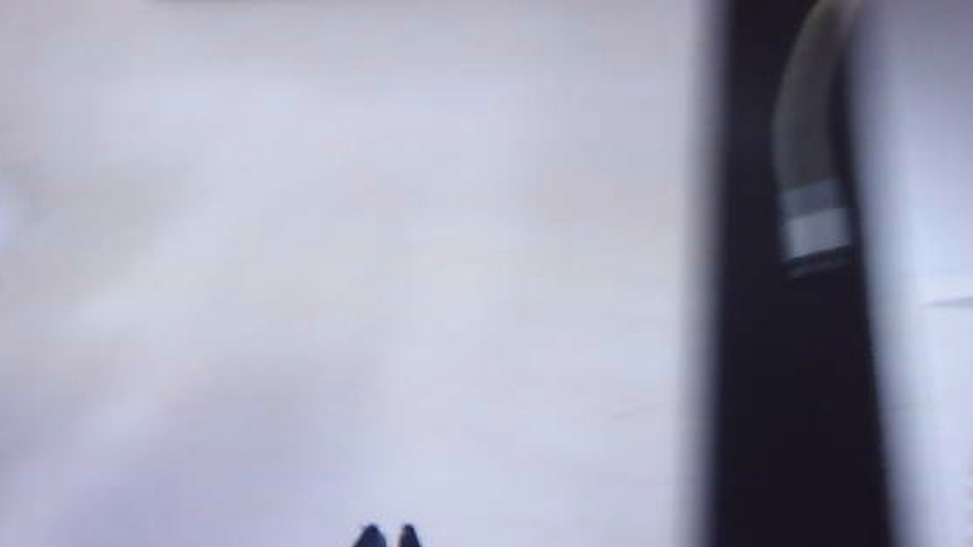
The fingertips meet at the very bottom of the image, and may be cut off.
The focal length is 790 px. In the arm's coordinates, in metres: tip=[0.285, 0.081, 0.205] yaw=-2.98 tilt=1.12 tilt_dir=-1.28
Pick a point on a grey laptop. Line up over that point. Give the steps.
Grey laptop: at (947, 290)
Going straight down, the gripper lands: below the image
Error right in the image ≈ 0.116 m
Error up in the image ≈ 0.097 m
Image right, in the arm's axes = (cos(yaw), sin(yaw)) = (cos(-2.98), sin(-2.98)) = (-0.987, -0.161)
Image up, in the arm's axes = (-sin(yaw), cos(yaw)) = (0.161, -0.987)
Move = error right × image right + error up × image up = 0.116 × (-0.987, -0.161) + 0.097 × (0.161, -0.987) = (-0.099, -0.114) m
New position = tip + move = (0.285, 0.081) + (-0.099, -0.114) = (0.186, -0.033) m
Distance to move = √((-0.099)² + (-0.114)²) = 0.151 m
Lined up to begin with (within 0.02 m)? 0.151 ≥ 0.02, so no
